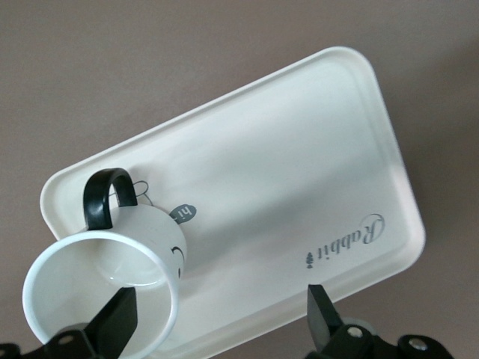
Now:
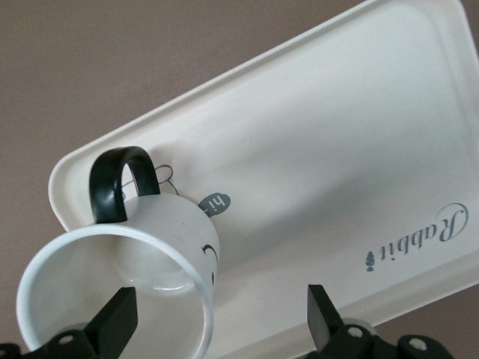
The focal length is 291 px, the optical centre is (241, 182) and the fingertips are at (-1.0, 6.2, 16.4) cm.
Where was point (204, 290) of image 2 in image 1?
[172, 284]
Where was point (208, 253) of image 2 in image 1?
[176, 253]
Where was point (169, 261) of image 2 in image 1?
[145, 260]
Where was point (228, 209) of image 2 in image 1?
[194, 217]
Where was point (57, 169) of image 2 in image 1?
[48, 184]
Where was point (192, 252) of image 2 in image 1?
[164, 253]
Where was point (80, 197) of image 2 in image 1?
[67, 207]
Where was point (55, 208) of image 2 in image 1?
[45, 216]
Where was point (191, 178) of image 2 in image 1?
[163, 192]
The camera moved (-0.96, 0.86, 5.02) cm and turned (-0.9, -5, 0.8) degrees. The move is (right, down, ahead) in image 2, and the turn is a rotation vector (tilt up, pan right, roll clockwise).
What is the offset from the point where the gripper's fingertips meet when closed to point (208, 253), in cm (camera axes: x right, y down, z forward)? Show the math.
In image 1: (176, 253)
Lens distortion: small
Corrected for the turn = (176, 253) rotated by (0.9, 5, -0.8) degrees = (203, 248)
Disparity in x = 203 − 208 = -5 px, too small to triangulate
Depth ≈ 17.1 cm
Right of the camera = (x − centre x) × depth ÷ focal length = (208 − 241) × 17.1 ÷ 291 = -1.9 cm
Down from the camera = (y − centre y) × depth ÷ focal length = (253 − 182) × 17.1 ÷ 291 = 4.2 cm
Offset = (right, down, depth) − fingertips = (-1.9, 4.2, 17.1) − (-1.0, 6.2, 16.4) = (-0.9, -2.0, 0.7) cm
Between the fingers? no
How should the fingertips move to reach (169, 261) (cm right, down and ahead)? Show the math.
In image 1: (145, 260)
Lens distortion: small
Corrected for the turn = (145, 260) rotated by (0.9, 5, -0.8) degrees = (174, 254)
Disparity in y = 254 − 261 = -7 px, too small to triangulate
Depth ≈ 21.9 cm
Right of the camera = (x − centre x) × depth ÷ focal length = (169 − 241) × 21.9 ÷ 291 = -5.4 cm
Down from the camera = (y − centre y) × depth ÷ focal length = (261 − 182) × 21.9 ÷ 291 = 5.9 cm
Offset = (right, down, depth) − fingertips = (-5.4, 5.9, 21.9) − (-1.0, 6.2, 16.4) = (-4.4, -0.3, 5.5) cm
Between the fingers? no
